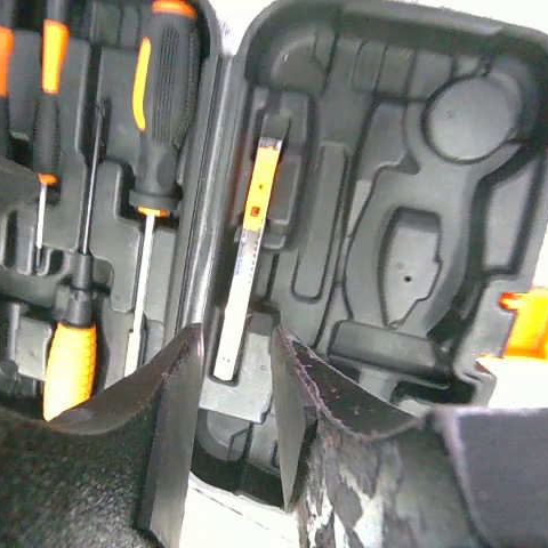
**A curtain drawn across the picture starting from the left side would cover which first, the ribbed orange handle @ [72, 356] or the orange-and-black screwdriver @ [169, 57]?
(a) the ribbed orange handle
(b) the orange-and-black screwdriver**
a

**Moving the orange-and-black screwdriver @ [169, 57] only sideways to close the gap with the ribbed orange handle @ [72, 356], does it go right or left?
(a) left
(b) right**
a

**If detections are sorted by top-left-origin y in ascending order, which comes first, the orange-and-black screwdriver @ [169, 57] or the ribbed orange handle @ [72, 356]?
(a) the ribbed orange handle
(b) the orange-and-black screwdriver**
b

